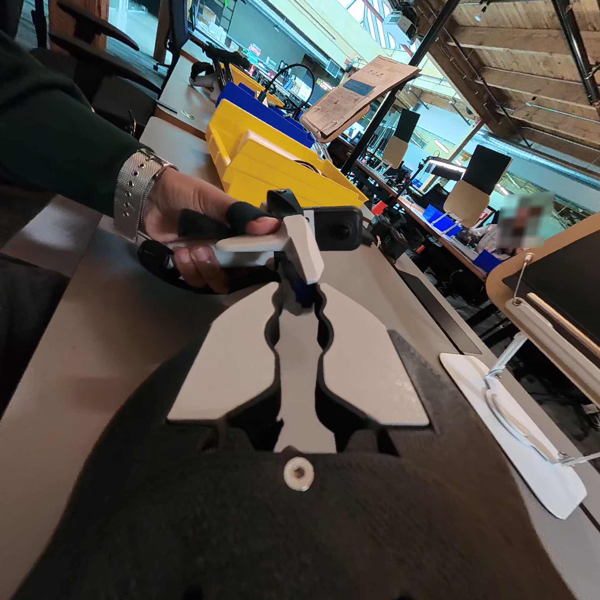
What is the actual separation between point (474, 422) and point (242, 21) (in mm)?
7245

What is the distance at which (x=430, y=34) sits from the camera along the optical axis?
48.22 inches

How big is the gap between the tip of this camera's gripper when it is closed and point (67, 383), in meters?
0.149

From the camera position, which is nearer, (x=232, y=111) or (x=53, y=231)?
(x=232, y=111)

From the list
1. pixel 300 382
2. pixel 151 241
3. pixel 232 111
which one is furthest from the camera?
pixel 232 111

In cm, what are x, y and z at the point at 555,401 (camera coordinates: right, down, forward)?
(265.0, 105.4, 260.8)

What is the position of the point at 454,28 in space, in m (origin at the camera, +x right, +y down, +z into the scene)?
(3.063, -5.369, 4.980)

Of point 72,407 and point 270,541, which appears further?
point 72,407

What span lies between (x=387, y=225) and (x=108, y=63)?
866 mm

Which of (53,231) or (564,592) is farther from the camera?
(53,231)

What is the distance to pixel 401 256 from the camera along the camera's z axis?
0.776 metres

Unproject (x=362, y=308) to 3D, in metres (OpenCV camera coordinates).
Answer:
(0.027, 0.004, 0.108)

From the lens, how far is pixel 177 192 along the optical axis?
0.190 metres

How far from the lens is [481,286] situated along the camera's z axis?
165.3cm

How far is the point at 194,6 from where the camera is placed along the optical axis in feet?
14.423

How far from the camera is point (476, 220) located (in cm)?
175.1

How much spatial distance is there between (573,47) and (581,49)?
0.165 m

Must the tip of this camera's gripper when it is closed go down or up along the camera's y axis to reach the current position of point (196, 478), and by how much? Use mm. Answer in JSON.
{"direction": "down", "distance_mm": 42}

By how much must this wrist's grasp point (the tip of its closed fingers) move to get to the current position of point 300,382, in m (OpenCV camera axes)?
(0.001, 0.085, 0.093)

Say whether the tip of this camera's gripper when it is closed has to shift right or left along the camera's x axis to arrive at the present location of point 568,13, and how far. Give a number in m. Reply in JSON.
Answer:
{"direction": "right", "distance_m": 3.083}

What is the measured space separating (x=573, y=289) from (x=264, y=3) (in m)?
7.125

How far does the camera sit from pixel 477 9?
4.301 meters

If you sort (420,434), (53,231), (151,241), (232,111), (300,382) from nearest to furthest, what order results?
1. (420,434)
2. (151,241)
3. (300,382)
4. (232,111)
5. (53,231)

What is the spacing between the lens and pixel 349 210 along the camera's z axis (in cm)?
25.1

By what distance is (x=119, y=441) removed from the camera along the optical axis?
59 mm

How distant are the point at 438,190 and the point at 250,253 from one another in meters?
3.816

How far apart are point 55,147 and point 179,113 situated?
527mm
